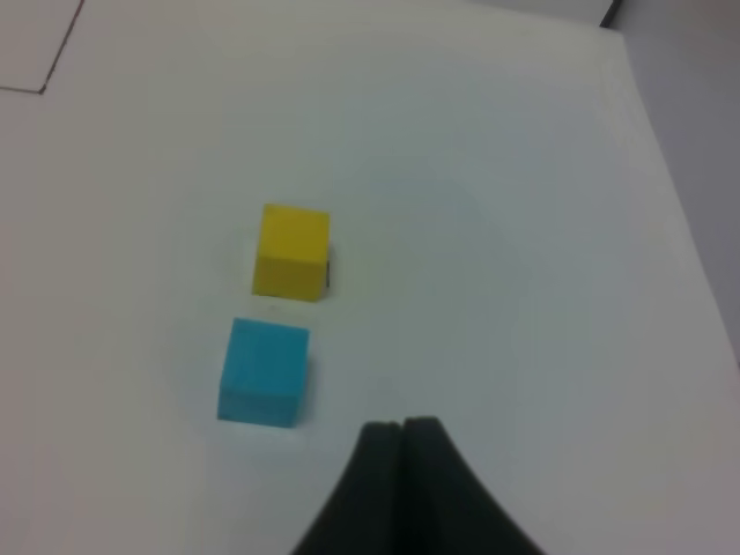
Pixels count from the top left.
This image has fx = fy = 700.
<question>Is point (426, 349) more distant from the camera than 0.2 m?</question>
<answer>yes</answer>
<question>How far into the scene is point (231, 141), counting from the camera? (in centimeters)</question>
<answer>Around 49.4 cm.</answer>
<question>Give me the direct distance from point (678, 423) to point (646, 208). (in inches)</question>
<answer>About 7.5 in, straight-line.</answer>
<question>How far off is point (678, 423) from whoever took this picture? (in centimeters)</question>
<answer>Close to 43.7 cm.</answer>
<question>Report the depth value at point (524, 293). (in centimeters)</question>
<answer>Point (524, 293) sits about 47.2 cm away.</answer>
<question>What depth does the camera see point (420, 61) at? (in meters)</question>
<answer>Its depth is about 0.607 m.</answer>
